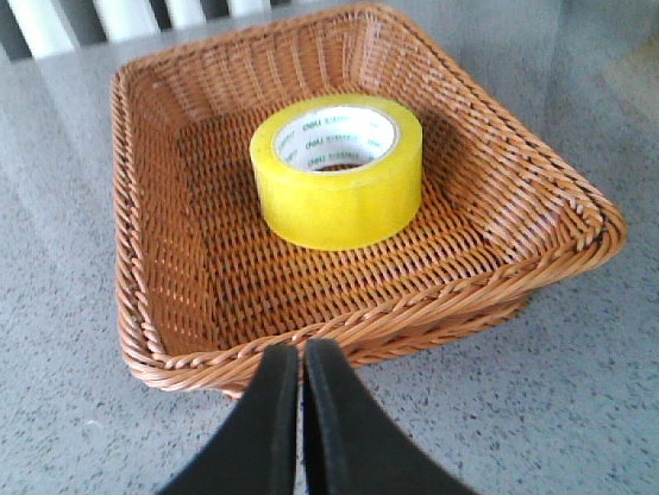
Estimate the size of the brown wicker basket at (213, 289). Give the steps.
True size ≈ 23.5 cm
Opposite edges: (118, 239), (541, 142)
Apparent size = √((541 − 118)² + (239 − 142)²) = 434 px
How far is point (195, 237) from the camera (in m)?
0.377
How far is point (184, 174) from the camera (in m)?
0.438
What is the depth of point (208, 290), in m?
0.346
